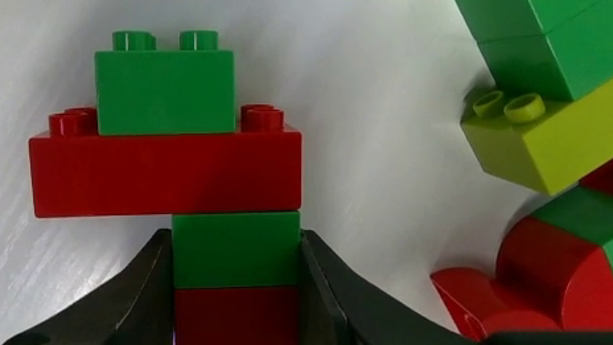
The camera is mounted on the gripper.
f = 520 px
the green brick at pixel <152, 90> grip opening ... 1.9 cm.
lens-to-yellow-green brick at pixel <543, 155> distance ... 13.2 cm.
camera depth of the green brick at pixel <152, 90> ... 12.0 cm.
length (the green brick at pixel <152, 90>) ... 3.2 cm.
